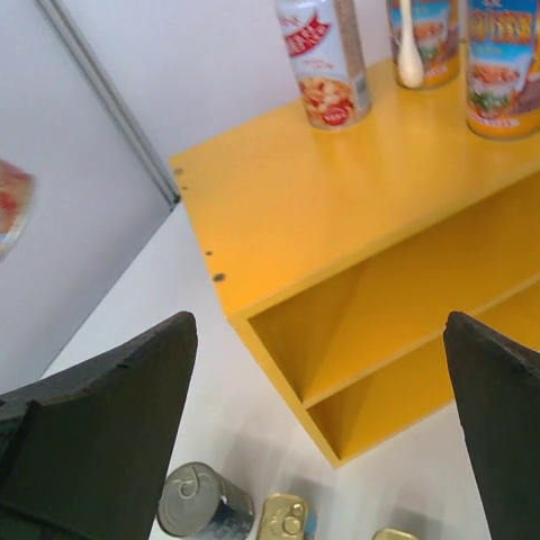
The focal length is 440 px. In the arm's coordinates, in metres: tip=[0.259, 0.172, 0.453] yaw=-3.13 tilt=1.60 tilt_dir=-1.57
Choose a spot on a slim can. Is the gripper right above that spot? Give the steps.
Slim can: pixel (435, 17)
Where the gripper would land: (367, 430)
Offset right in the image ≈ 0.093 m
Offset up in the image ≈ 0.327 m
Image right, in the arm's axes = (cos(yaw), sin(yaw)) = (cos(-3.13), sin(-3.13)) = (-1.000, -0.012)
Image up, in the arm's axes = (-sin(yaw), cos(yaw)) = (0.012, -1.000)
Move = offset right × image right + offset up × image up = 0.093 × (-1.000, -0.012) + 0.327 × (0.012, -1.000) = (-0.089, -0.328) m
Goal = tip + move = (0.259, 0.172) + (-0.089, -0.328) = (0.170, -0.156) m
Distance to move = √((-0.089)² + (-0.328)²) = 0.340 m
Lined up (within 0.02 m)? 0.340 ≥ 0.02, so no
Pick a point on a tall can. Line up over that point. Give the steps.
Tall can: pixel (513, 33)
Where the gripper would land: (367, 430)
Offset right in the image ≈ 0.127 m
Offset up in the image ≈ 0.222 m
Image right, in the arm's axes = (cos(yaw), sin(yaw)) = (cos(-3.13), sin(-3.13)) = (-1.000, -0.012)
Image up, in the arm's axes = (-sin(yaw), cos(yaw)) = (0.012, -1.000)
Move = offset right × image right + offset up × image up = 0.127 × (-1.000, -0.012) + 0.222 × (0.012, -1.000) = (-0.124, -0.224) m
Goal = tip + move = (0.259, 0.172) + (-0.124, -0.224) = (0.135, -0.052) m
Distance to move = √((-0.124)² + (-0.224)²) = 0.256 m
Lined up before moving (within 0.02 m)? 0.256 ≥ 0.02, so no
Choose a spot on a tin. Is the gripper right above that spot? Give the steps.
Tin: pixel (288, 516)
Where the gripper would land: (367, 430)
Offset right in the image ≈ -0.134 m
Offset up in the image ≈ 0.023 m (as if seen from straight overhead; perspective puts the point's pixel below the landing spot)
Image right, in the arm's axes = (cos(yaw), sin(yaw)) = (cos(-3.13), sin(-3.13)) = (-1.000, -0.012)
Image up, in the arm's axes = (-sin(yaw), cos(yaw)) = (0.012, -1.000)
Move = offset right × image right + offset up × image up = -0.134 × (-1.000, -0.012) + 0.023 × (0.012, -1.000) = (0.134, -0.021) m
Goal = tip + move = (0.259, 0.172) + (0.134, -0.021) = (0.393, 0.151) m
Distance to move = √(0.134² + (-0.021)²) = 0.136 m
Lined up (within 0.02 m)? 0.136 ≥ 0.02, so no
